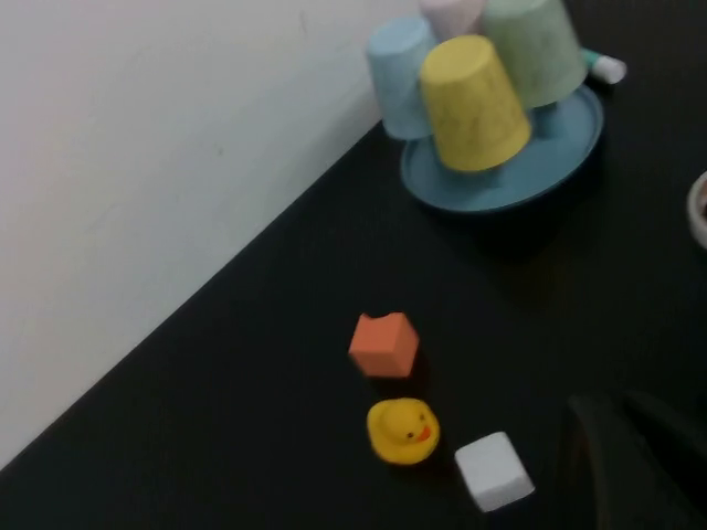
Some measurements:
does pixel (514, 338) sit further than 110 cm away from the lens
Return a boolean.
False
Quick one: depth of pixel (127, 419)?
~63.8 cm
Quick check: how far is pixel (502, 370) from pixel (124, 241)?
~37.6 cm
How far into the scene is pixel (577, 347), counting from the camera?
~50.6 cm
